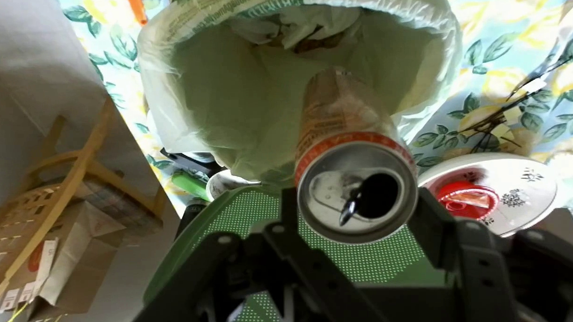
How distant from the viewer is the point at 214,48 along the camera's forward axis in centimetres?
42.0

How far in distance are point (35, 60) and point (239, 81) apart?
1448 millimetres

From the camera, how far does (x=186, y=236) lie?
0.343 m

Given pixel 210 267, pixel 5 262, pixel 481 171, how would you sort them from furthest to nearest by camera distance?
pixel 5 262 > pixel 481 171 > pixel 210 267

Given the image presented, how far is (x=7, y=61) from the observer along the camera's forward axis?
1.472 meters

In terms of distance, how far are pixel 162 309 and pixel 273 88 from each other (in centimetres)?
40.0

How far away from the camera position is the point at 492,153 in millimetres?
655

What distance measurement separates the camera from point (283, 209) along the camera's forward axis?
14.1cm

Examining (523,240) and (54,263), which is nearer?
(523,240)

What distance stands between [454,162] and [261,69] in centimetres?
41.5

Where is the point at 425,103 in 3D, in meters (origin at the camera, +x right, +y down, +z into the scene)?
(0.135, -0.056, 0.332)

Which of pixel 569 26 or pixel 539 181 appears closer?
pixel 569 26

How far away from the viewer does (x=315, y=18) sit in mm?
434

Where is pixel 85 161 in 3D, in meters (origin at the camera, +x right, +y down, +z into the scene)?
(-0.771, 0.000, 1.338)

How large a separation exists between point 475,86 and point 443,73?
0.321m

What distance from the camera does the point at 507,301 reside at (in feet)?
0.257

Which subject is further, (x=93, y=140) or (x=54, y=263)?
(x=93, y=140)

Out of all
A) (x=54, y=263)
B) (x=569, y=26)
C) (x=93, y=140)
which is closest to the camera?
(x=569, y=26)

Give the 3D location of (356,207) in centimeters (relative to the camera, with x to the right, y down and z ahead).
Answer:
(3.2, 2.1, 15.5)

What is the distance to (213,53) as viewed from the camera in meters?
0.413

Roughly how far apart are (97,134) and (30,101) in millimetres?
531

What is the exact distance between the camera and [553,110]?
0.613 metres

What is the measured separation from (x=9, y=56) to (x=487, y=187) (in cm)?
179.8
